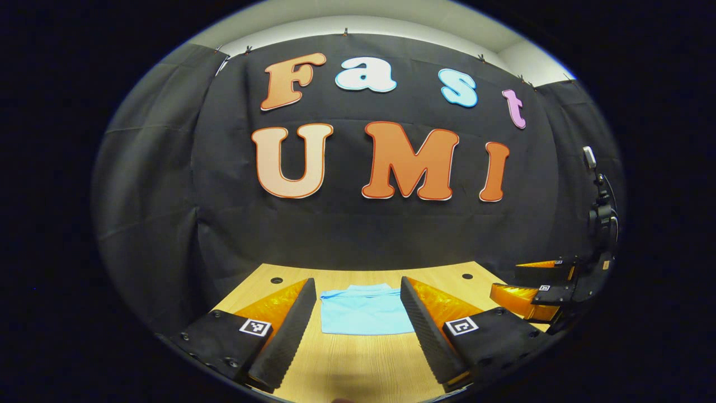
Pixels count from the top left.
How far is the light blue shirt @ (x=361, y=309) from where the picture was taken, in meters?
approximately 0.488 meters
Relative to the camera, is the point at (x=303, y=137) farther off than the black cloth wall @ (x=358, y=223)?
no
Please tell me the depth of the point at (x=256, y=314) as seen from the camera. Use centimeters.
approximately 7.9 centimeters
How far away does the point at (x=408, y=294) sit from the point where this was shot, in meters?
approximately 0.123 meters
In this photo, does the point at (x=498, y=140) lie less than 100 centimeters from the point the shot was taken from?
yes
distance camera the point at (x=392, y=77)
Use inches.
approximately 20.2 inches
